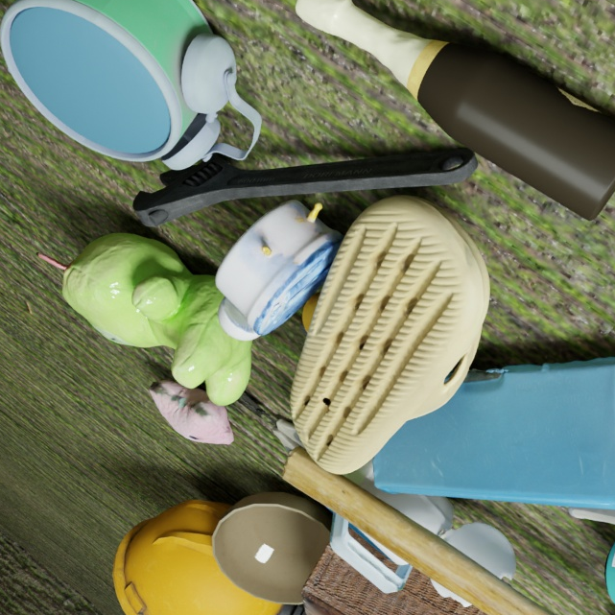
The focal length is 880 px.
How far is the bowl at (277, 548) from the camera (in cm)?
100.4
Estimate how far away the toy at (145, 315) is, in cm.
75.0
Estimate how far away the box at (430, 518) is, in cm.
74.8
